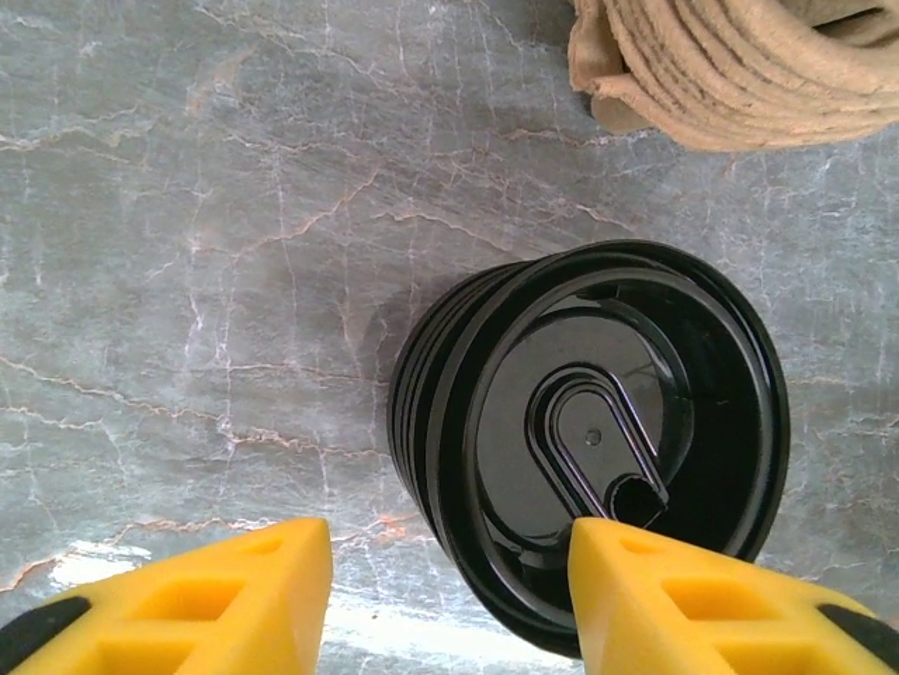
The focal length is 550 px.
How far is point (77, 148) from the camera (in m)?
0.151
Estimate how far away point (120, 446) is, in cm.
15.7
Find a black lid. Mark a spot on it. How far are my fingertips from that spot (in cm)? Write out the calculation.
Where the fingertips would meet: pixel (449, 543), depth ≈ 9.4 cm
Black lid: pixel (594, 380), depth ≈ 14.0 cm
Ahead = object depth - fingertip depth = 14.0 - 9.4 = 4.6 cm
Right of the fingertips ≈ 3.7 cm
Down from the fingertips ≈ -2.4 cm
Distance = √(ahead² + right² + down²) = √(4.6² + 3.7² + (-2.4)²) = 6.4 cm
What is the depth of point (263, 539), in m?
0.081
